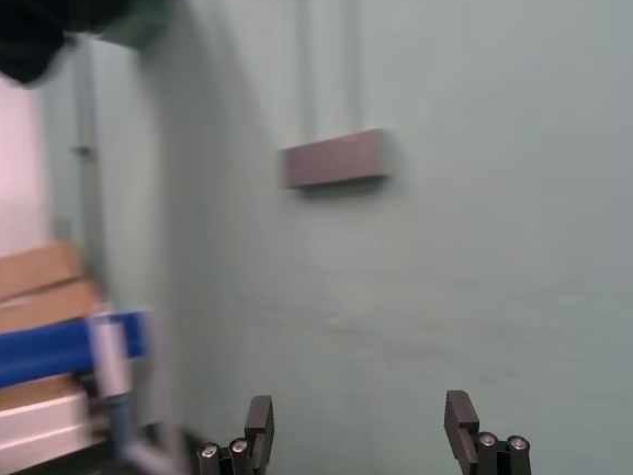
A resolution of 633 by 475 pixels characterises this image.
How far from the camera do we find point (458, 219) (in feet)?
2.356

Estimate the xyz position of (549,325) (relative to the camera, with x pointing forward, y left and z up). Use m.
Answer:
(0.620, -0.346, -0.130)

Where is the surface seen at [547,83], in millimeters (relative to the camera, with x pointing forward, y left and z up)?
(612, -333, 221)

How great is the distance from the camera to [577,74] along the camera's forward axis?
585mm

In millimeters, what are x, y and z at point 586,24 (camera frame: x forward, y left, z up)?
(575, -365, 288)

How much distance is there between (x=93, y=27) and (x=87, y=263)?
3.596 ft

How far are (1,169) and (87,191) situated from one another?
70.3 centimetres

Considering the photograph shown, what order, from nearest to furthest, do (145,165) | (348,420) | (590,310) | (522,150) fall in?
(590,310)
(522,150)
(348,420)
(145,165)

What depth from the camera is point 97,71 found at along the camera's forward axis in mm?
1791

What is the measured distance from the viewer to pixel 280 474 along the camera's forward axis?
1090 mm

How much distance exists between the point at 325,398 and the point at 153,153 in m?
1.009

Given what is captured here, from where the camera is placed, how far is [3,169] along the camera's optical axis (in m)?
2.301

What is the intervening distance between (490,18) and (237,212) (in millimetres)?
739

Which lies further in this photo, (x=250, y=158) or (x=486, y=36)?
(x=250, y=158)

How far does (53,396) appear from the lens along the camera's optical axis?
1.589 metres

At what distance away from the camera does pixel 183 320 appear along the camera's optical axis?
140.1 centimetres

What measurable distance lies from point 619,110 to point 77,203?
2.150 metres

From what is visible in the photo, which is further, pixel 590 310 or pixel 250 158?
pixel 250 158

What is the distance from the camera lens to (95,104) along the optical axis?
182.3 centimetres

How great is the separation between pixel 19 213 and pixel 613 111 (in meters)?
2.666

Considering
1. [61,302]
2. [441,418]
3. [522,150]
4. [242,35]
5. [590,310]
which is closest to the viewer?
[590,310]

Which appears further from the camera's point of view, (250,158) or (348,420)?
(250,158)

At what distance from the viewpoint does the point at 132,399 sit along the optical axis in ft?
2.461
